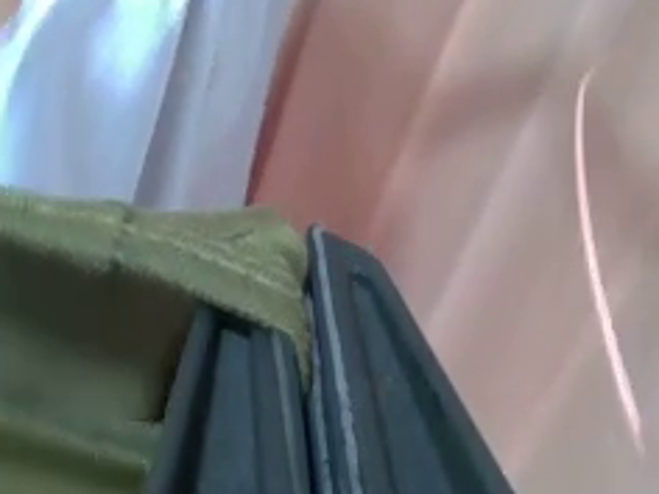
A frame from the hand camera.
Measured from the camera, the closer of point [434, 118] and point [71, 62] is point [71, 62].
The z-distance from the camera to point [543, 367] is 69.9 centimetres.
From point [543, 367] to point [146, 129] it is 41.2 centimetres.
